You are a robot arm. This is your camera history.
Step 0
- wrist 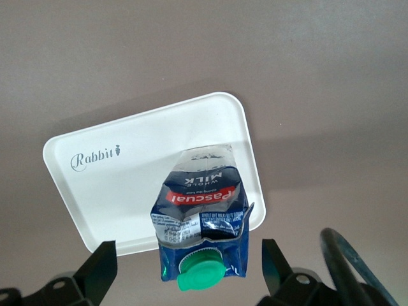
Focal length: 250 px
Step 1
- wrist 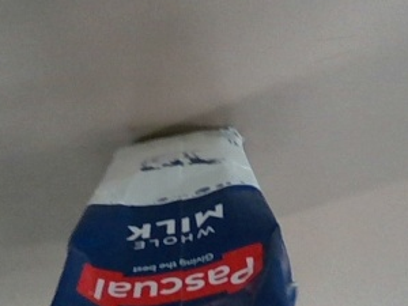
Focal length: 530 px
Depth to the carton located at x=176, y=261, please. 16.0 centimeters
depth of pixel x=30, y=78 29.2 centimeters
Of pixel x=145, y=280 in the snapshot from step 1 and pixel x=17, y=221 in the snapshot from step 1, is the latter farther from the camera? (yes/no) Yes
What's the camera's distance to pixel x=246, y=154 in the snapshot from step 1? 31.9 centimeters
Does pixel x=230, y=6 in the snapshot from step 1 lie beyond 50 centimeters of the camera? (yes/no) No
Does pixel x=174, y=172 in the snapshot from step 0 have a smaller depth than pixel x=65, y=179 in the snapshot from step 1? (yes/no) Yes
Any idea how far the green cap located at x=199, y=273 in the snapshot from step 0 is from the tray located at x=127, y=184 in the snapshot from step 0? 24.8 centimeters
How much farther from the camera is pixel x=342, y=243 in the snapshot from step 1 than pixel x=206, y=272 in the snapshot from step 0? 19.0 centimeters
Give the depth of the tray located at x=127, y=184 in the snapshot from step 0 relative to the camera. 38.0 centimeters
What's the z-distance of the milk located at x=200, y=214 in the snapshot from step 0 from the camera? 16.1 centimeters
